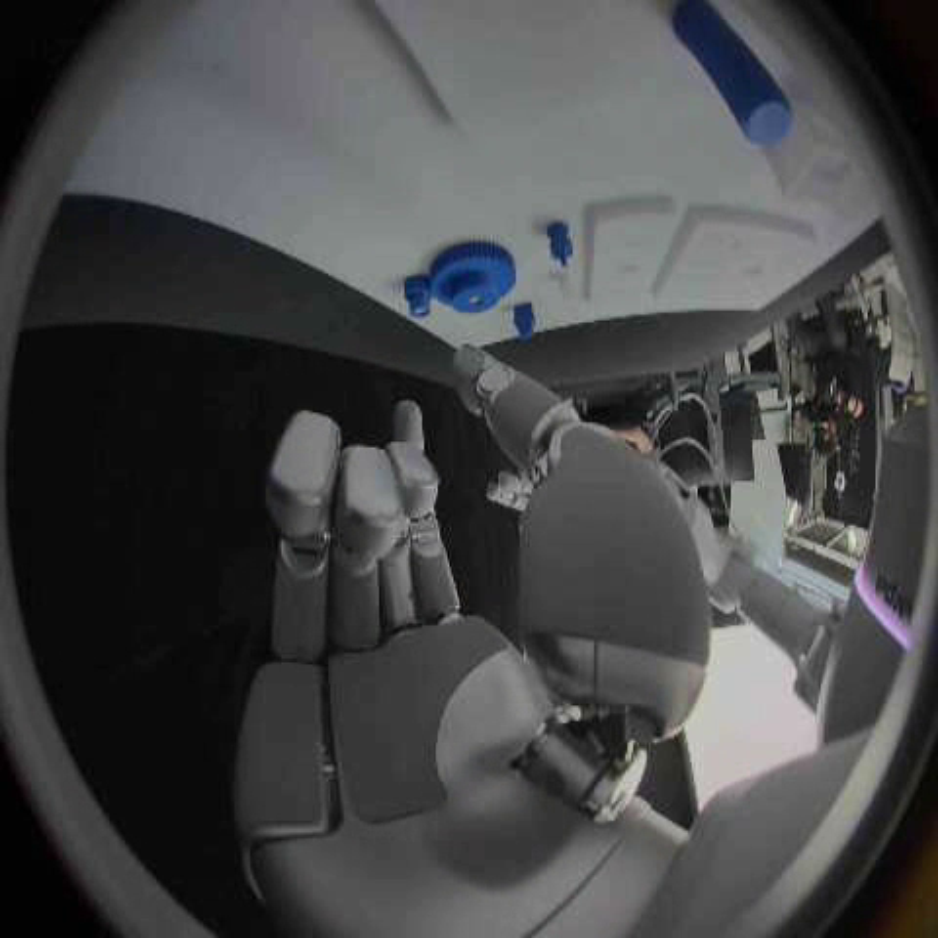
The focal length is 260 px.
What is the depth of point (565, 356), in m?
0.43
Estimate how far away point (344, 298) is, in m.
0.19
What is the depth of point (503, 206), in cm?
11.4
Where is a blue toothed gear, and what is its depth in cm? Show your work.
Pixel: (473, 274)
Opposite edges: (472, 243), (472, 311)
Span in the image = 311 - 243 = 68 px
True span ≈ 4.4 cm
Depth = focal length * true span / span in the image = 260 * 4.4 / 68 = 16.8 cm
